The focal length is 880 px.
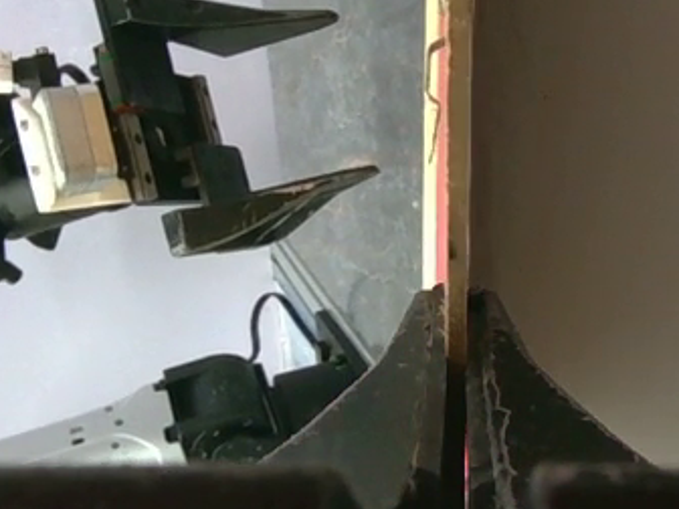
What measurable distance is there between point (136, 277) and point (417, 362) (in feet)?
2.959

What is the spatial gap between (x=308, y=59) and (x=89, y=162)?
341 mm

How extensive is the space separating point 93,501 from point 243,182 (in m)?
0.471

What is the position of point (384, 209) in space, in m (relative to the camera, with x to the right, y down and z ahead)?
(0.032, -0.031, 0.584)

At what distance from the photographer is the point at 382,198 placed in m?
0.587

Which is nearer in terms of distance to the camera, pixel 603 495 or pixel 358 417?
pixel 603 495

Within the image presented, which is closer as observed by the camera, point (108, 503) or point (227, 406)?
point (108, 503)

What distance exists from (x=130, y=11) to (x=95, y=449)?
0.350 m

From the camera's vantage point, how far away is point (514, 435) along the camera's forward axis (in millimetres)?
84

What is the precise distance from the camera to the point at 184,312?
101.3 cm

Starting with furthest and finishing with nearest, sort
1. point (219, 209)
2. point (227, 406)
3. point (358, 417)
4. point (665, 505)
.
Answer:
point (227, 406) → point (219, 209) → point (358, 417) → point (665, 505)

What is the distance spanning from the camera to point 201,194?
47.7cm

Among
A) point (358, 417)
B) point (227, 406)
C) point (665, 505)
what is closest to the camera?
point (665, 505)

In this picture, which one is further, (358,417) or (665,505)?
(358,417)

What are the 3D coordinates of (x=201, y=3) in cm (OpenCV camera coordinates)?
(-7.0, -13.1, 46.1)

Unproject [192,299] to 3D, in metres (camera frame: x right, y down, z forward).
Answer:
(-0.158, 0.049, 1.010)

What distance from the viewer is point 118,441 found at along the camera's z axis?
2.168ft

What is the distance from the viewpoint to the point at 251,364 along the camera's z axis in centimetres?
70.7

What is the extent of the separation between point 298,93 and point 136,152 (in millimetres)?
337

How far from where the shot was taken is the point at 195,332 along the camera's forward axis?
3.361ft

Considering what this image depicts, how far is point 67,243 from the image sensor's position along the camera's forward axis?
3.108 ft

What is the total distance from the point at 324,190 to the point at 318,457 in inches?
15.66

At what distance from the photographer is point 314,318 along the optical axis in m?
0.813
